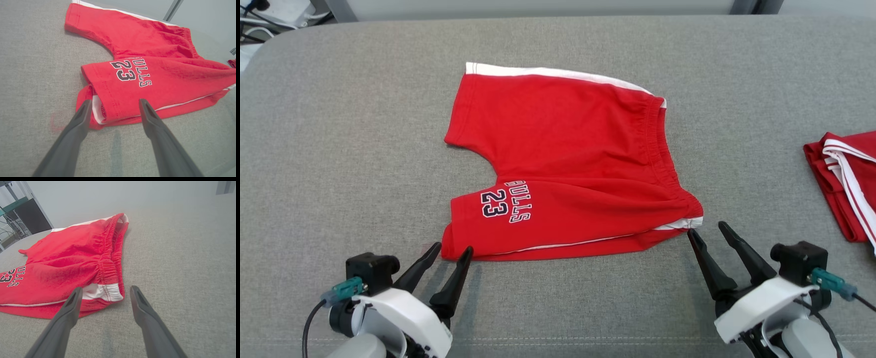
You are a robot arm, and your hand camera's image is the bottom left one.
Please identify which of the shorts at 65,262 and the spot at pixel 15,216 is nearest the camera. The shorts at 65,262.
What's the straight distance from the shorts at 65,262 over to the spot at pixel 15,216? About 146.1 centimeters.
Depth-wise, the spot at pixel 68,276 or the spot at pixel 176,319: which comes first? The spot at pixel 176,319.
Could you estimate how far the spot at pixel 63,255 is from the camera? About 22.6 centimeters.
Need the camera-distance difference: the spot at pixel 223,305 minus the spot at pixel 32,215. About -128.3 centimeters.
